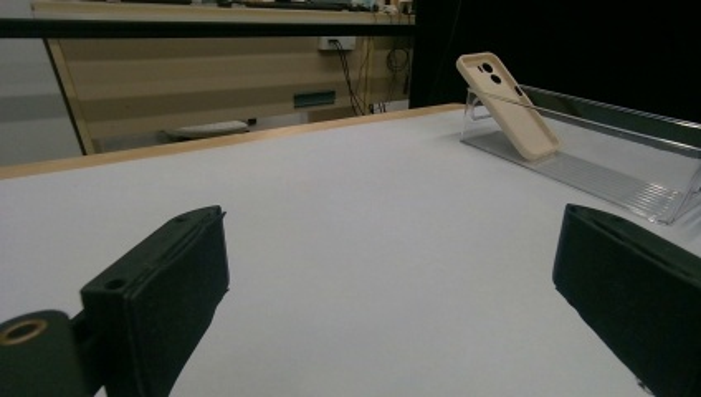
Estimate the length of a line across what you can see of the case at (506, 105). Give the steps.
Physical size ≈ 17.3 cm
Endpoints: (468, 54), (545, 156)
Apparent size = √((545 − 468)² + (156 − 54)²) = 128 px
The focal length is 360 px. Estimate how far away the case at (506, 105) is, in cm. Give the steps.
Depth = focal length × physical size ÷ apparent size = 360 × 17.3 ÷ 128 = 48.7 cm
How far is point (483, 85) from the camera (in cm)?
48.1
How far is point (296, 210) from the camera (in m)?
0.322
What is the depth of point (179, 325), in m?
0.068
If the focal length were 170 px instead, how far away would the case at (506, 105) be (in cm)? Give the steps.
Depth = focal length × physical size ÷ apparent size = 170 × 17.3 ÷ 128 = 23.0 cm
